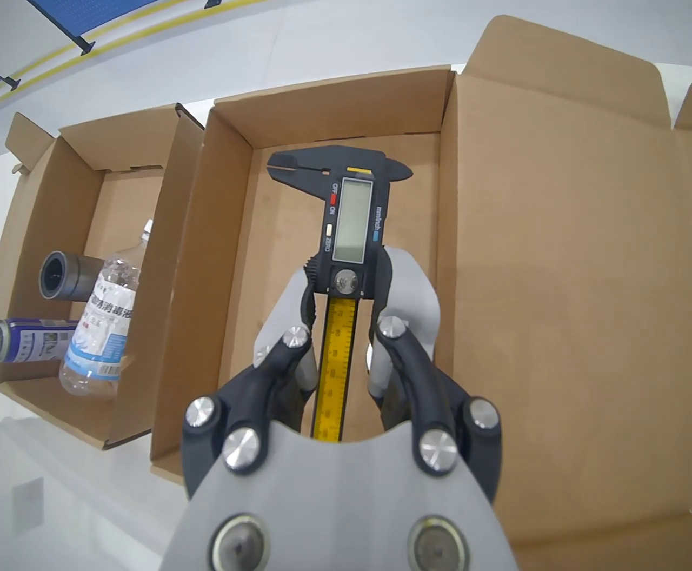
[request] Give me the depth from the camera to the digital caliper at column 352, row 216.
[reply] 0.13 m
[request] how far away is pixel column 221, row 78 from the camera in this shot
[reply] 1.52 m
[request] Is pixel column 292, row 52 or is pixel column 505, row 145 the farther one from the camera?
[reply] pixel column 292, row 52
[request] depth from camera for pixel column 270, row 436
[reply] 0.06 m
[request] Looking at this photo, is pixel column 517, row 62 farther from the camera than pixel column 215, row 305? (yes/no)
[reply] no
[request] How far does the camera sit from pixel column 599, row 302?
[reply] 0.16 m
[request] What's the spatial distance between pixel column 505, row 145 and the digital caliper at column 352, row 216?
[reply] 0.13 m
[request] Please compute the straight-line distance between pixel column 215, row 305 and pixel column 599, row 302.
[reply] 0.30 m
